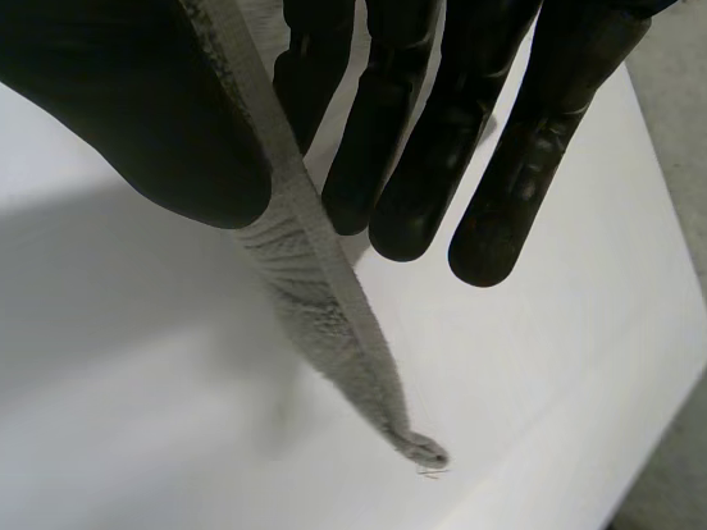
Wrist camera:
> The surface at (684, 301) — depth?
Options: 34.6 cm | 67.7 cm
67.7 cm
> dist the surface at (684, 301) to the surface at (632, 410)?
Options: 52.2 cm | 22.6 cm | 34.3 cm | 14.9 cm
22.6 cm
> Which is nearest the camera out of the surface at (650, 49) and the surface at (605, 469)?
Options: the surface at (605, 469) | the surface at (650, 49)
the surface at (605, 469)
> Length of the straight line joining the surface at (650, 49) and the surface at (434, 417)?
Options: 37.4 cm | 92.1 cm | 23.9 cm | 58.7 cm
58.7 cm
